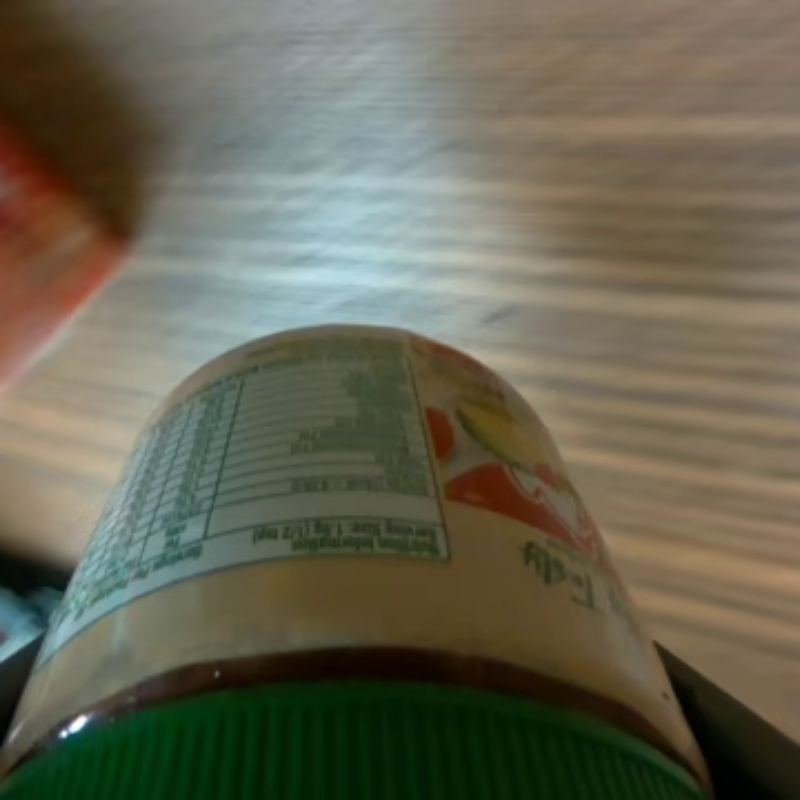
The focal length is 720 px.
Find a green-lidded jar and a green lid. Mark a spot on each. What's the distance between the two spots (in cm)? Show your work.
Green-lidded jar: pixel (347, 630), depth ≈ 5.8 cm
Green lid: pixel (352, 741), depth ≈ 5.1 cm
Gap across the image ≈ 0.6 cm
Depth gap = 5.8 - 5.1 = 0.7 cm
Distance = sqrt(gap across the image^2 + depth gap^2) = sqrt(0.6^2 + 0.7^2) = 0.9 cm
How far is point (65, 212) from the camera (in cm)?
16.1
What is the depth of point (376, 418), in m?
0.079
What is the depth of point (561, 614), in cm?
6.4
